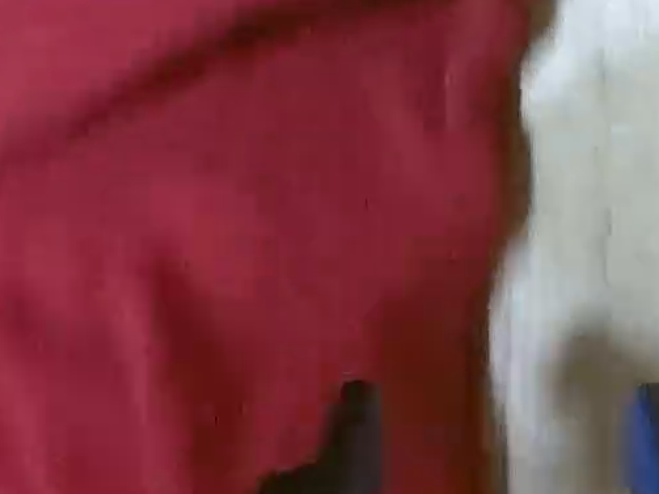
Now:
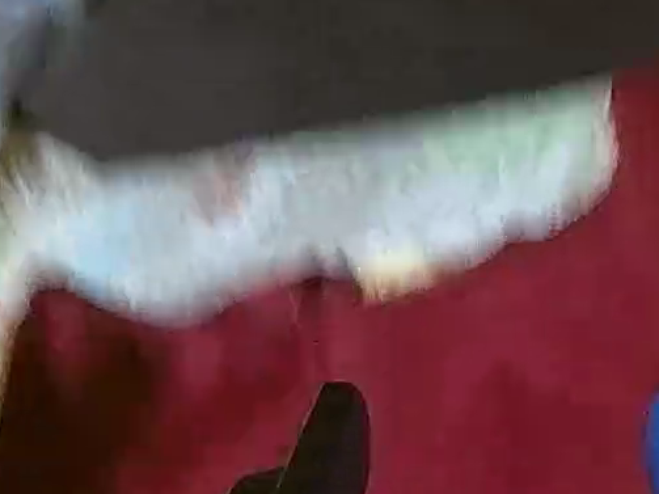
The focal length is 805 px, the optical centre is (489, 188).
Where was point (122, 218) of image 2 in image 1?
out of view
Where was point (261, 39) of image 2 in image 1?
out of view
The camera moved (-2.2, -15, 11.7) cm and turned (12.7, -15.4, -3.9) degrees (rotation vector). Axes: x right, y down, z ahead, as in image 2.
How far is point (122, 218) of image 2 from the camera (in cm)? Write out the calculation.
In image 1: out of view, so can't triangulate
Depth by eye: about 52.2 cm
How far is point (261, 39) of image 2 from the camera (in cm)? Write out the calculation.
In image 1: out of view, so can't triangulate
Depth by eye: about 40.9 cm
